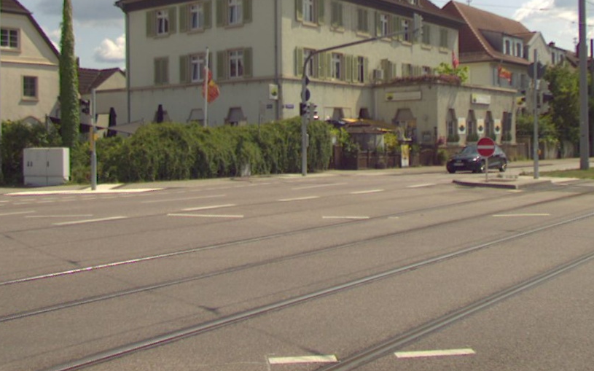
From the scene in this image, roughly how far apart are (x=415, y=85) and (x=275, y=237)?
35.6 meters

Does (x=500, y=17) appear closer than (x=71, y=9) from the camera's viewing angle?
No

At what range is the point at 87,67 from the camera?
172 feet

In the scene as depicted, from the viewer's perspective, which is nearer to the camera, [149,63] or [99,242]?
[99,242]

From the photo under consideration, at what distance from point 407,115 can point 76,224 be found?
116 ft

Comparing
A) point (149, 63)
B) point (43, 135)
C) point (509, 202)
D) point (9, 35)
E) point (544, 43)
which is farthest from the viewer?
point (544, 43)

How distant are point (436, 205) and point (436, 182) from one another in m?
6.65

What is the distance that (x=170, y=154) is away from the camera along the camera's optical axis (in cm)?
2879

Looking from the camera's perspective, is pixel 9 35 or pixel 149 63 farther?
pixel 9 35

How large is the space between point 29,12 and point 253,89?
17.4 meters

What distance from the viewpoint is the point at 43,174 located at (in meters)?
28.2

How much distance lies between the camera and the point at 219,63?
41389 millimetres

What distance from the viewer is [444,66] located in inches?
1822

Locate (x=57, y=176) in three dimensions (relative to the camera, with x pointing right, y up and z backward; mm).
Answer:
(-9307, 348, -28004)

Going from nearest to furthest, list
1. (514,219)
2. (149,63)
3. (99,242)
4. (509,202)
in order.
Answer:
(99,242), (514,219), (509,202), (149,63)

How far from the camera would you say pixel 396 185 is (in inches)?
784

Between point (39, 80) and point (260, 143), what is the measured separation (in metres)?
22.1

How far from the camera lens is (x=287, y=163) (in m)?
33.2

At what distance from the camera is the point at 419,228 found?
11087 millimetres

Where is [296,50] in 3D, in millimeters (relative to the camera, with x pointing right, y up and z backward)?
(-41, 7221, -39734)

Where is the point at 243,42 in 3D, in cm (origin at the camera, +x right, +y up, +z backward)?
(-298, 779, -4026)

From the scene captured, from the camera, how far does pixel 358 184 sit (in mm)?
21210

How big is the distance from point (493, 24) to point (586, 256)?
65.0 meters
